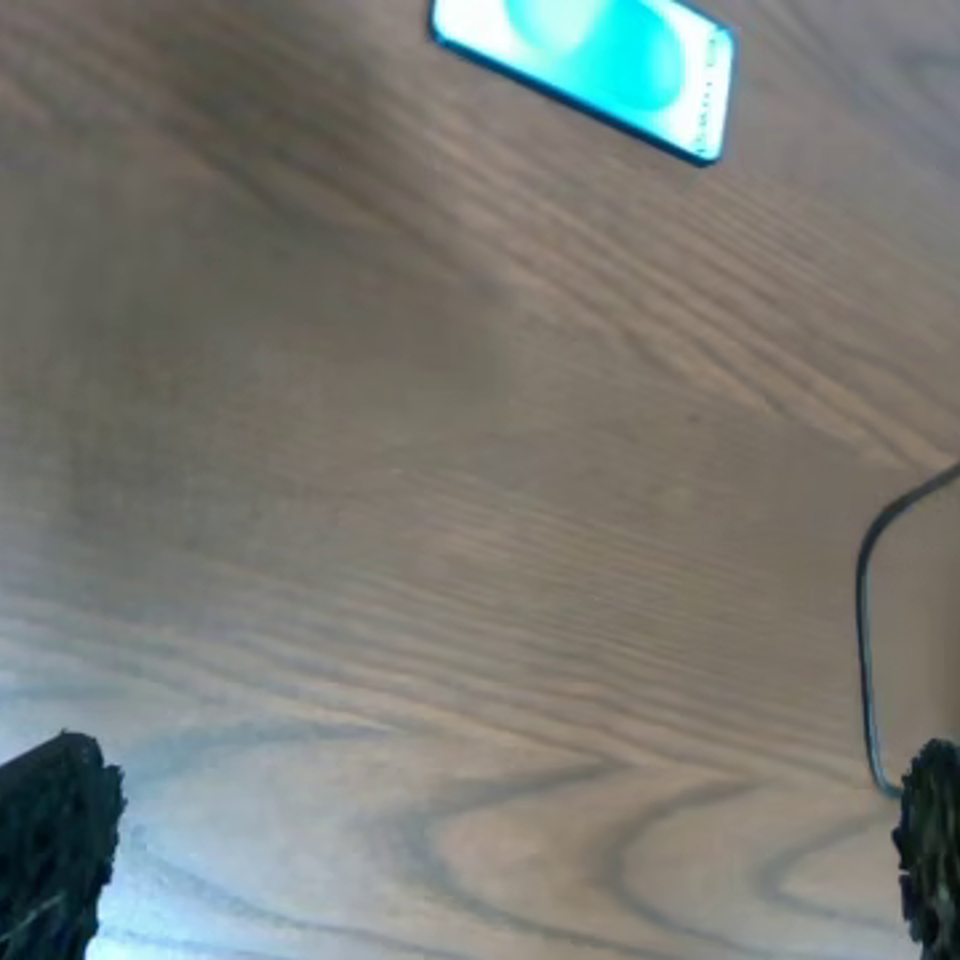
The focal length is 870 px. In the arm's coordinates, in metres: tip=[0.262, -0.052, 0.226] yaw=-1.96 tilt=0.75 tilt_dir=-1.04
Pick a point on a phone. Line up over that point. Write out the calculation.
Phone: at (630, 57)
Going straight down, the gripper lands at: (173, 646)
Offset right in the image ~ 0.181 m
Offset up in the image ~ 0.265 m
Image right, in the arm's axes = (cos(yaw), sin(yaw)) = (cos(-1.96), sin(-1.96)) = (-0.379, -0.925)
Image up, in the arm's axes = (-sin(yaw), cos(yaw)) = (0.925, -0.379)
Move = offset right * image right + offset up * image up = 0.181 * (-0.379, -0.925) + 0.265 * (0.925, -0.379) = (0.177, -0.268) m
Target = tip + move = (0.262, -0.052) + (0.177, -0.268) = (0.439, -0.320) m
Distance to move = sqrt(0.177**2 + (-0.268)**2) = 0.321 m
Lined up before moving (within 0.02 m)? 0.321 >= 0.02, so no
